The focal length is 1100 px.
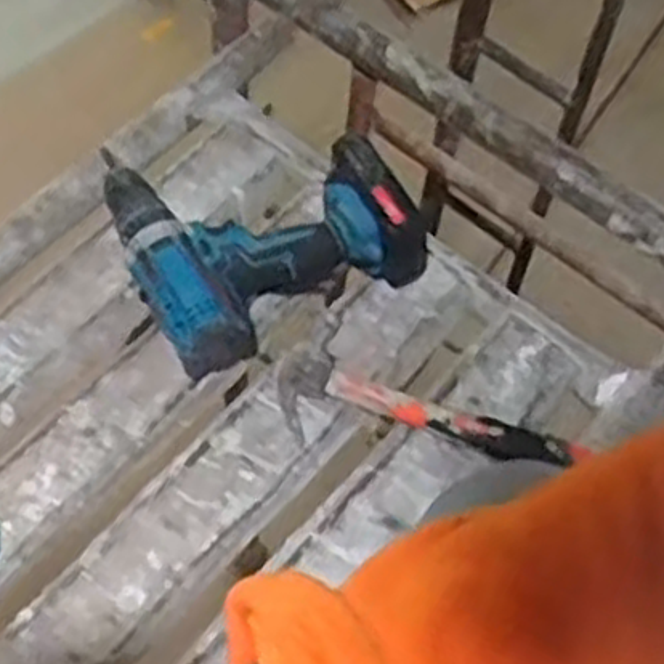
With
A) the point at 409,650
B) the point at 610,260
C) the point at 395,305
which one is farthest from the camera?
the point at 610,260

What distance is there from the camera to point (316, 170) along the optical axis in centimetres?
92.9

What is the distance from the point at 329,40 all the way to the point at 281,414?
42.6cm

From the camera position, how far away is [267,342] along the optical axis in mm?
849

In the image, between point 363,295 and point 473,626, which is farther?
point 363,295

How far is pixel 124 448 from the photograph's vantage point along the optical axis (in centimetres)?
79.3

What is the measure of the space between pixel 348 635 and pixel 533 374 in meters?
0.567

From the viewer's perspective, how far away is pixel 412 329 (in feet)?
2.773

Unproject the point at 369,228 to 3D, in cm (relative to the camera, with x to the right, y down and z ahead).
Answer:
(2.8, -7.7, 81.7)

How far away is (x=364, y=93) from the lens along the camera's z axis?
108.7 centimetres

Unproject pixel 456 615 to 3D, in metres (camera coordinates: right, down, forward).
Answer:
(0.032, 0.073, 0.296)

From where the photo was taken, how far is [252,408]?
0.816 meters

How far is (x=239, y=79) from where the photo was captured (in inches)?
39.36

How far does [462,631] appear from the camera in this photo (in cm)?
29.2

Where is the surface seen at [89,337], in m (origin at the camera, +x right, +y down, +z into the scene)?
(-0.189, 0.005, 0.847)

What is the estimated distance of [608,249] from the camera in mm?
966

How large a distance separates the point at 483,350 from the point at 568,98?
82.1cm

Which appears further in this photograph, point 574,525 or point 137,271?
point 137,271

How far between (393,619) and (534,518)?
0.176ft

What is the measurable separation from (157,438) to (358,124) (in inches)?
18.01

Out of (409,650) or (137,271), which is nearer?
(409,650)

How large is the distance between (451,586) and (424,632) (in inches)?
0.74

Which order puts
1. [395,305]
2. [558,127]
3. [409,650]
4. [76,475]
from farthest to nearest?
1. [558,127]
2. [395,305]
3. [76,475]
4. [409,650]
